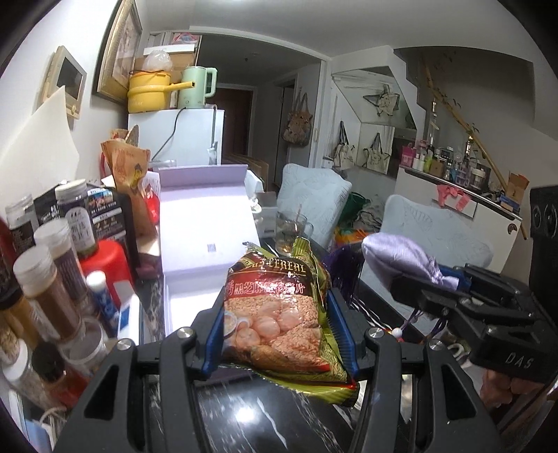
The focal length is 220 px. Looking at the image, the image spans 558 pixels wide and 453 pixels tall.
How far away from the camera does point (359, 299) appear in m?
0.47

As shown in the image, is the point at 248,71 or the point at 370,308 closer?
the point at 370,308

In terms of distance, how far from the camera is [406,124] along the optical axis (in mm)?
2094

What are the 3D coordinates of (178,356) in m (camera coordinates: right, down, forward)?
(-0.035, 0.043, 0.062)

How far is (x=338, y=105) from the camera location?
1876 mm

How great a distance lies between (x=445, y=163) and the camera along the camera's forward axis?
1.27 meters

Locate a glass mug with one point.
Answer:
[291,232]

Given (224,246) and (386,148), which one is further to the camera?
(386,148)

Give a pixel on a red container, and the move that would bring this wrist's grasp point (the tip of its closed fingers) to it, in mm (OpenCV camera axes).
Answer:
(105, 265), offset (-262, 10, 114)

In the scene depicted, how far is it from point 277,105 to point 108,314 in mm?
3486

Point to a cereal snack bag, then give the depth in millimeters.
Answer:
(279, 310), 82 millimeters

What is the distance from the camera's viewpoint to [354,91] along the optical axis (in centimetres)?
187.6

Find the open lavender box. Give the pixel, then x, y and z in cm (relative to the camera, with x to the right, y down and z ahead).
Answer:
[195, 286], at (-17.5, 10.8, 42.4)

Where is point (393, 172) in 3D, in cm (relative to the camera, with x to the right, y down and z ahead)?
(146.1, -79.5, 233.5)

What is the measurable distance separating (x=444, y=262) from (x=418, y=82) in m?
1.86

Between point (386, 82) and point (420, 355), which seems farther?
point (386, 82)

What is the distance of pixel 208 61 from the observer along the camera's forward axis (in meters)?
1.87

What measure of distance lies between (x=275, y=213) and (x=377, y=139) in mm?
2326

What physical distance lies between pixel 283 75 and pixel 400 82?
184.6cm

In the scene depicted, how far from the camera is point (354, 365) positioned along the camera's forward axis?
65 millimetres

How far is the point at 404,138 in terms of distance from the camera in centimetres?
216.4

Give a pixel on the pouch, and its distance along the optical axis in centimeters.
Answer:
(398, 256), 11.1 centimeters
